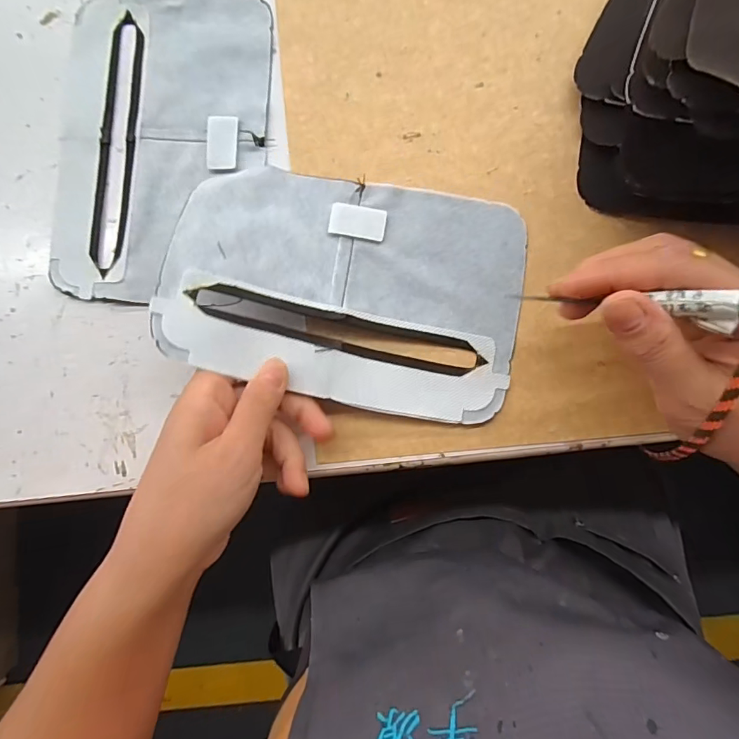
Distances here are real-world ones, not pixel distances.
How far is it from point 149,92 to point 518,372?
0.930ft

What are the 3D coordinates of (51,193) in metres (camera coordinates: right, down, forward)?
(-0.199, -0.111, 0.281)

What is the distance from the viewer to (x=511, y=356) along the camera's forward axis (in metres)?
0.26

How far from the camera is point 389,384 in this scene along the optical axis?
0.26 metres

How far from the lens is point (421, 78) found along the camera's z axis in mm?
271

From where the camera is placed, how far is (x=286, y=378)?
9.33 inches

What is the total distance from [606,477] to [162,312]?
0.38 meters

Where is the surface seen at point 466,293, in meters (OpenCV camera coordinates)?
(0.057, -0.045, 0.265)

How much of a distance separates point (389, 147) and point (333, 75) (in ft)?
0.19

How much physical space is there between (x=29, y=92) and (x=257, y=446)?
278 mm

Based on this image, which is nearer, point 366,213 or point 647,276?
point 647,276

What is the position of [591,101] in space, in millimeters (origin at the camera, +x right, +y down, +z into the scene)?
(125, -151, 253)

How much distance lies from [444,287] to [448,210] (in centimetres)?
4.6

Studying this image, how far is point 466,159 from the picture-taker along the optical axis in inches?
10.57

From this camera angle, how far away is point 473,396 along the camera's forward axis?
0.26m

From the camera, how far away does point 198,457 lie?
202 mm

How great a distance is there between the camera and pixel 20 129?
0.929 ft

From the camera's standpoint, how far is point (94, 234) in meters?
0.28

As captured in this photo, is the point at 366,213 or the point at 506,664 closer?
the point at 506,664

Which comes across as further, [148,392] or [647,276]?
[148,392]

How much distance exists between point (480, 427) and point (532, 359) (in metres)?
0.05
